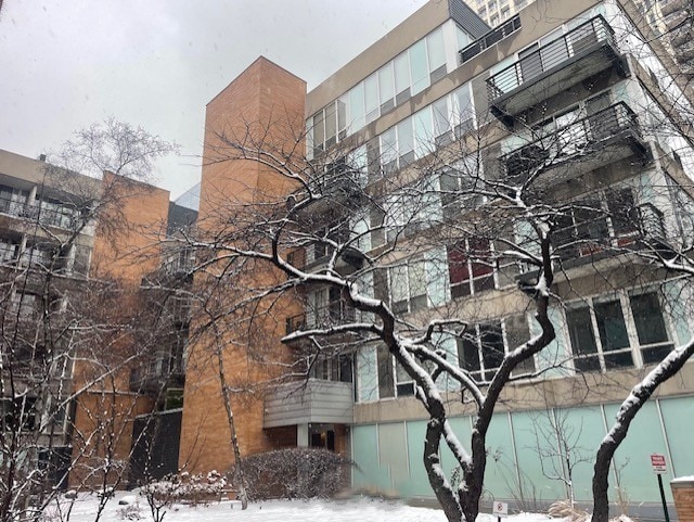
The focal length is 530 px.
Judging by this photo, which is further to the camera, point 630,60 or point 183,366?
point 183,366

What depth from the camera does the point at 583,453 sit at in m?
13.5

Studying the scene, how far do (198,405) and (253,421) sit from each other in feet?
9.42

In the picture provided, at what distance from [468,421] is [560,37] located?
11639mm

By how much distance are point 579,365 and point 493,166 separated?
19.4ft

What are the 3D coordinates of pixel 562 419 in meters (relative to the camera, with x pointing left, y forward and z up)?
(-5.69, 14.07, -4.19)

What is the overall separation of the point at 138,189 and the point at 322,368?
984 centimetres

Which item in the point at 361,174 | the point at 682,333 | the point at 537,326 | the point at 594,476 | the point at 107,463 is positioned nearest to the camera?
the point at 107,463

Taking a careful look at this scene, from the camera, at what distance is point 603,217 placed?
28.7ft

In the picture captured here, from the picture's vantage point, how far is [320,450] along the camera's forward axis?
673 inches

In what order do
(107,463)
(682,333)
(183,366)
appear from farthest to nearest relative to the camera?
(183,366) → (682,333) → (107,463)

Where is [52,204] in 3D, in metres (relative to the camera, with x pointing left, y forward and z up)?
(13.66, 24.69, 2.62)

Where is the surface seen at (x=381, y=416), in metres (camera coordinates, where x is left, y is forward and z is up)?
(-1.20, 18.77, -5.47)

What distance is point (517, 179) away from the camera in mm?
10672

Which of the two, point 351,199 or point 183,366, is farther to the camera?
point 183,366

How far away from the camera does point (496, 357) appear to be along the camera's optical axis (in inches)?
650

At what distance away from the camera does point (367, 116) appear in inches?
910

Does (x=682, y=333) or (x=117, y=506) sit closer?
(x=682, y=333)

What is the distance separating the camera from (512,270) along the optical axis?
1636 cm

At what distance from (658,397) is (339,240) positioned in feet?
28.2

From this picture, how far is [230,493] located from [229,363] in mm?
4921

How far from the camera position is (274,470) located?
16828mm

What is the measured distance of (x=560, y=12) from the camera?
1695 centimetres
